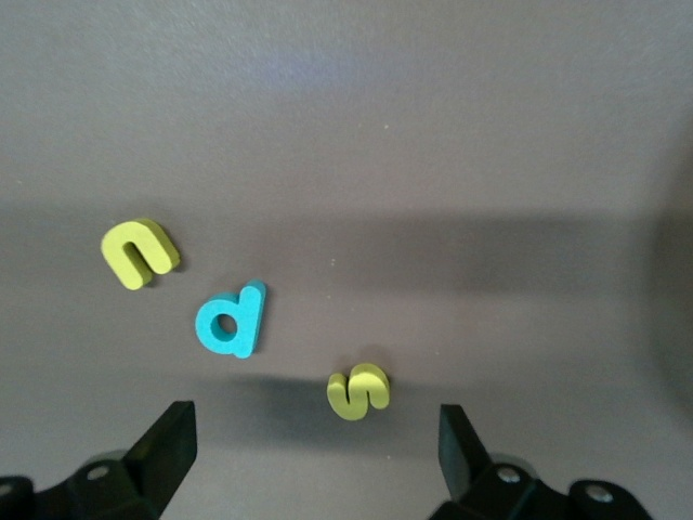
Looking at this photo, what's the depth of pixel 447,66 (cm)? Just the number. 14.2
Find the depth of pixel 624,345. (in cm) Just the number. 16.5
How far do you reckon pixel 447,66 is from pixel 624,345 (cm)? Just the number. 12.7
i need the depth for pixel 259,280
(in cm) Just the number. 16.8
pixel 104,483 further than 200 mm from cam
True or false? False
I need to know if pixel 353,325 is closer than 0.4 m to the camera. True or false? True
